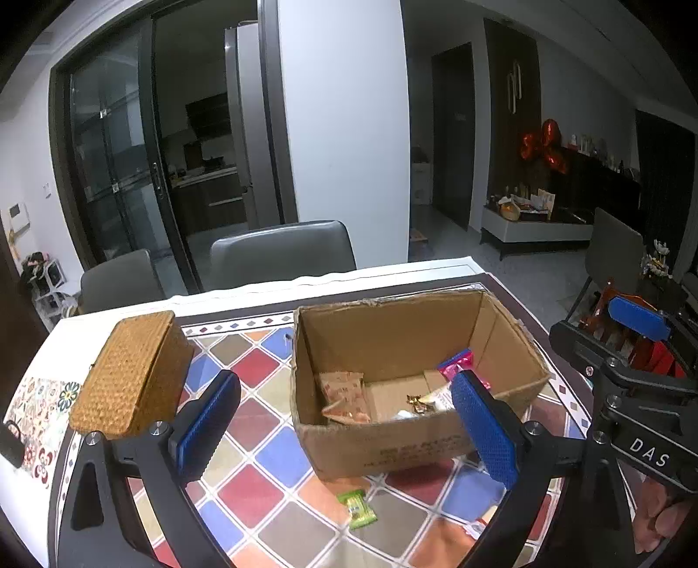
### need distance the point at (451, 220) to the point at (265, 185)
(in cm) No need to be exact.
233 cm

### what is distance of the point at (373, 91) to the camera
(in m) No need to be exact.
0.98 m

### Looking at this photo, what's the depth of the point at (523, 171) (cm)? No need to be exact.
193 cm

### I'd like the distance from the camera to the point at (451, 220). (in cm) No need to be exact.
290 cm

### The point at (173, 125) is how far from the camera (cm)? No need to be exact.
235 cm

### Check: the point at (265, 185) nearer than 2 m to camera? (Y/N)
Y

